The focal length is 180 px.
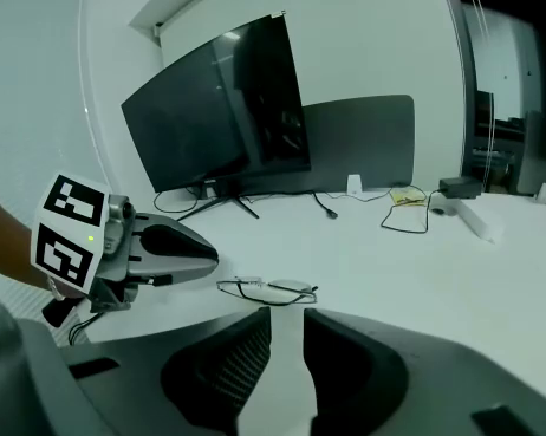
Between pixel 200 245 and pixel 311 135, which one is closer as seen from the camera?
pixel 200 245

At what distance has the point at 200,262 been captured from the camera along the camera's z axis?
0.198 metres

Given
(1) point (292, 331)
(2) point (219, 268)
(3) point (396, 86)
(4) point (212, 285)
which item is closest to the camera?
(1) point (292, 331)

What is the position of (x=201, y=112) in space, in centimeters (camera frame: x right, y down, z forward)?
(-19.5, -28.2, 42.8)

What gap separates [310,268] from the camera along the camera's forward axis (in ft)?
0.895

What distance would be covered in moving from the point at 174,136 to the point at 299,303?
571 millimetres

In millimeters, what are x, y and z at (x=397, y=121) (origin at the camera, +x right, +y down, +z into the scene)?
(302, -240, 348)

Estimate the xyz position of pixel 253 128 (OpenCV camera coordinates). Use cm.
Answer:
(-5.0, -22.0, 41.3)

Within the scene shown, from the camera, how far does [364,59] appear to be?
15.16 inches

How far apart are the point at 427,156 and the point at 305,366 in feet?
2.081

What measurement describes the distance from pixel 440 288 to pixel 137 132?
896mm

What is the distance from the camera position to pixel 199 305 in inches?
9.95

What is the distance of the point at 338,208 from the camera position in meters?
0.430

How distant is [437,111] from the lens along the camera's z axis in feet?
1.199

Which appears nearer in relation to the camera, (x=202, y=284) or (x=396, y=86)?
(x=202, y=284)

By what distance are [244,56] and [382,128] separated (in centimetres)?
37.0

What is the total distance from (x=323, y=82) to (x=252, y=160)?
0.335 metres

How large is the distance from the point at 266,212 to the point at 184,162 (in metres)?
0.311

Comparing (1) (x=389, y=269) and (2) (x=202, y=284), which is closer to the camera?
(1) (x=389, y=269)

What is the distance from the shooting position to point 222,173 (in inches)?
20.12

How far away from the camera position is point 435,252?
22.2 centimetres

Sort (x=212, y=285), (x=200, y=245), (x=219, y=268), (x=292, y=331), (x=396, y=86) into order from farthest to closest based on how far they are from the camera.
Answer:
1. (x=396, y=86)
2. (x=219, y=268)
3. (x=212, y=285)
4. (x=200, y=245)
5. (x=292, y=331)

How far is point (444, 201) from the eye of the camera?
0.333 meters
